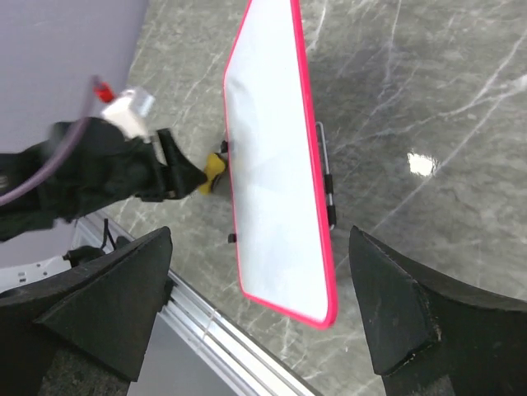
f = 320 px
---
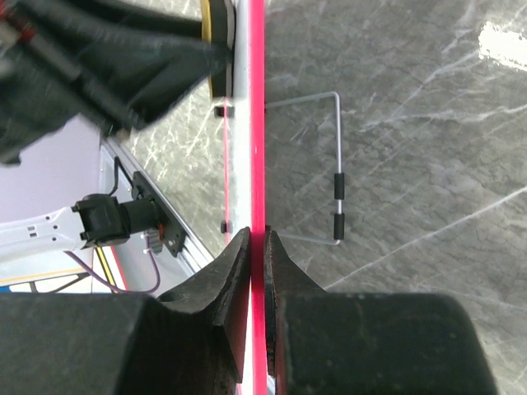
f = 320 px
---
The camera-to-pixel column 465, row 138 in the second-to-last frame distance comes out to 35.2 cm.
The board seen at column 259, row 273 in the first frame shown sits 38.0 cm from the camera.
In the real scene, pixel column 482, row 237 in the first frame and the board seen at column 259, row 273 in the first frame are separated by 24.4 cm, point to point.
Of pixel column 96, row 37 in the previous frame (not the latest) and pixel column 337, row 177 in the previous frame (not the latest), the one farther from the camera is pixel column 96, row 37 in the previous frame (not the latest).
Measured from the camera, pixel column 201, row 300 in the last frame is 7.0 cm away.
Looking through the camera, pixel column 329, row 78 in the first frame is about 45.1 cm away.
